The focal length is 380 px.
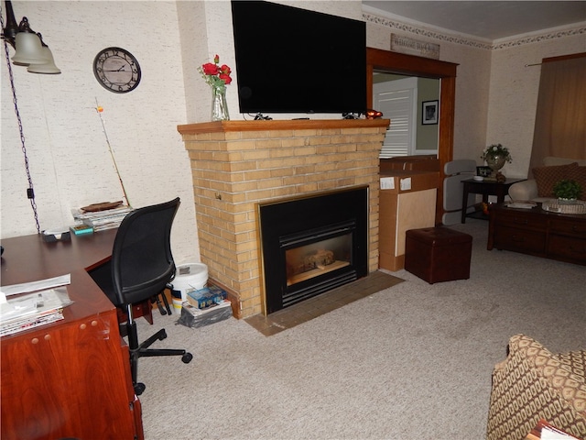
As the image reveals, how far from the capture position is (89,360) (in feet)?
4.53

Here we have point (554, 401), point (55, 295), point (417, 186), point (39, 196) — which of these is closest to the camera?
point (554, 401)

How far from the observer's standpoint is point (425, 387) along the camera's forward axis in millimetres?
2043

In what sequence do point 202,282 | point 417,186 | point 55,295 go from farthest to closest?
point 417,186 → point 202,282 → point 55,295

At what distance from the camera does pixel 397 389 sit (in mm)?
2035

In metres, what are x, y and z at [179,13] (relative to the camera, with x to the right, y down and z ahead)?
(-0.86, -1.57, 2.86)

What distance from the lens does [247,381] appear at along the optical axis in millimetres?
2133

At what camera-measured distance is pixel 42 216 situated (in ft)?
8.36

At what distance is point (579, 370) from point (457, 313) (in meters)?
1.53

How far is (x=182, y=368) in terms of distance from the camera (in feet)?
7.50

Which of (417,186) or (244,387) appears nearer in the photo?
(244,387)

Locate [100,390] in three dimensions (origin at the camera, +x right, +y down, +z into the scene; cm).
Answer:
(-73, 64, 142)

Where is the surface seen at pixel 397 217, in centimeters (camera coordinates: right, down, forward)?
(100, -2, 361)

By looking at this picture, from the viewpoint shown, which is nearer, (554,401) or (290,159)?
(554,401)

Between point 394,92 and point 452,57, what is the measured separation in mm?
1562

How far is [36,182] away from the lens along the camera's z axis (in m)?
2.50

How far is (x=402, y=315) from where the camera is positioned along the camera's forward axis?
2830mm

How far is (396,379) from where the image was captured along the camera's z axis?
2.12m

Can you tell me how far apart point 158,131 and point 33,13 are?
39.9 inches

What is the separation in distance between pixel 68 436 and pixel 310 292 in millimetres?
2049

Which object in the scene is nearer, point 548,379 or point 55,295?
point 548,379

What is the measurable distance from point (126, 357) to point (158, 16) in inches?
96.5

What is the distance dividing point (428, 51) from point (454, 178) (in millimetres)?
1734
